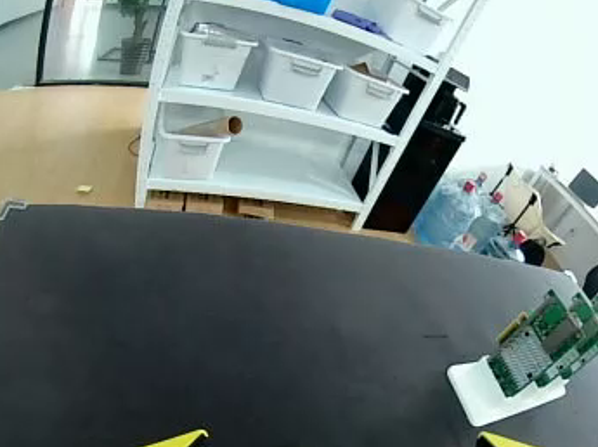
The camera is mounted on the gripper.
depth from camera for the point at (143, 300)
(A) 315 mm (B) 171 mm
(A)
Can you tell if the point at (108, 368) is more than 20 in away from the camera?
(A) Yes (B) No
(B)
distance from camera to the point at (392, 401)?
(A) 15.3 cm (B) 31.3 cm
(B)
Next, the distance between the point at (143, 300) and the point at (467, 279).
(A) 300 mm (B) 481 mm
(B)
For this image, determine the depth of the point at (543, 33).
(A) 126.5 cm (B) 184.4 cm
(B)
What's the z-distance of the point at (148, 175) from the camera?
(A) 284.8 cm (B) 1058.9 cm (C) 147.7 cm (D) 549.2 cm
(C)
